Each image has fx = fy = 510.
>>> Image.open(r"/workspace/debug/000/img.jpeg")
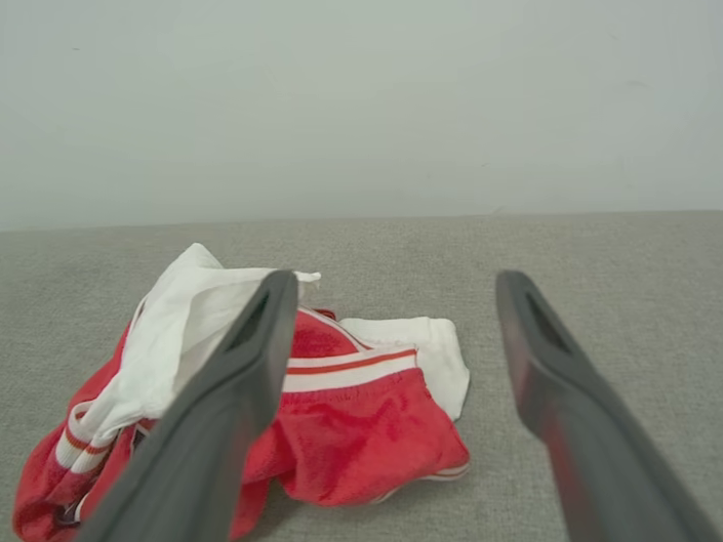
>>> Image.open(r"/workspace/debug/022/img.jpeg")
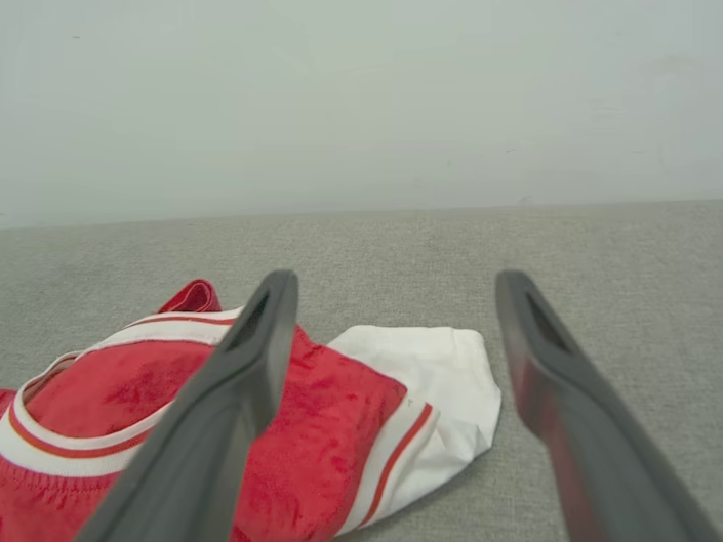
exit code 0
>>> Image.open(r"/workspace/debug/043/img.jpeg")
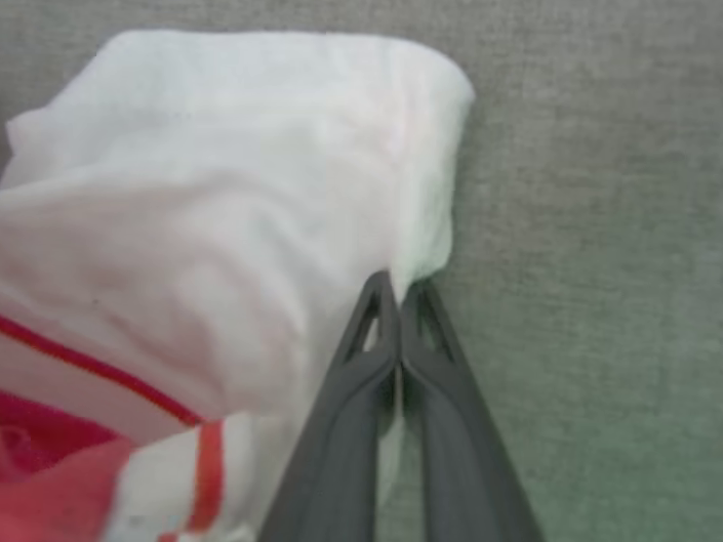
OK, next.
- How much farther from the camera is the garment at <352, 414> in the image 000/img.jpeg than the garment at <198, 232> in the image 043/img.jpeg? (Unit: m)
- 0.125 metres
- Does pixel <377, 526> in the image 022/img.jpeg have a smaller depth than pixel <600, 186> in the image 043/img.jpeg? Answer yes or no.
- No
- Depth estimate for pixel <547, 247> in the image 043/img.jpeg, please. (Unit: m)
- 0.098 metres
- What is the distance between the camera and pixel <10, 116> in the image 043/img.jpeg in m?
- 0.131 metres
